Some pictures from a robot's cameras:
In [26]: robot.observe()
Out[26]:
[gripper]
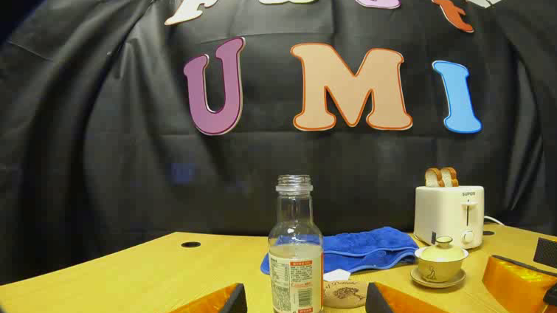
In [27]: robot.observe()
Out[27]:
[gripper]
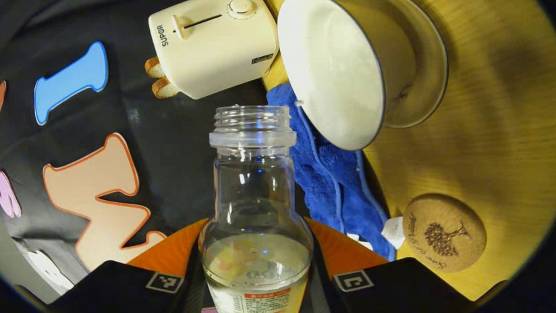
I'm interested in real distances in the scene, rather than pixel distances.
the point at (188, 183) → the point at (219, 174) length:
34.5 cm
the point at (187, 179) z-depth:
39.8 cm
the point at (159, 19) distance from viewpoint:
17.5 cm
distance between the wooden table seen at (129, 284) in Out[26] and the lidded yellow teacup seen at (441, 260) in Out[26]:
50.3 cm
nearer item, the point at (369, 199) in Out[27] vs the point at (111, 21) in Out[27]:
the point at (369, 199) in Out[27]
